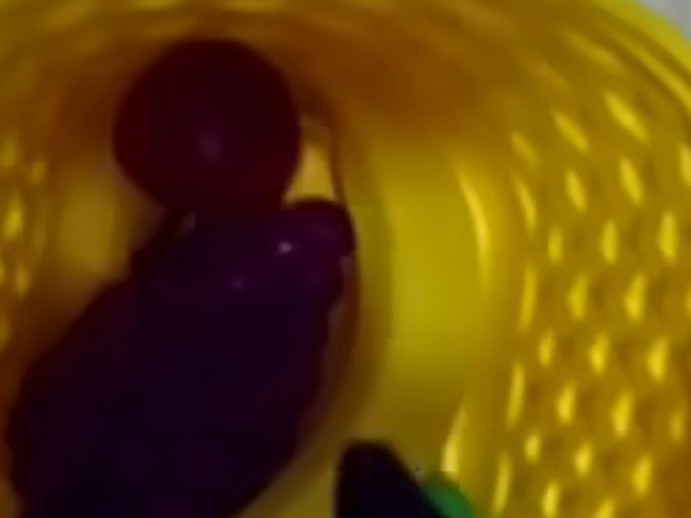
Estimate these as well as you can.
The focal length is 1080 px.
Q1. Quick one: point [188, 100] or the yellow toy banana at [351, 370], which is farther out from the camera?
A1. yellow toy banana at [351, 370]

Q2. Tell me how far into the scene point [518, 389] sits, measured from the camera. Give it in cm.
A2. 29.8

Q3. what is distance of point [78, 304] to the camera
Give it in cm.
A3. 26.8

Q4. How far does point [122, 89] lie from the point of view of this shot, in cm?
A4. 26.0

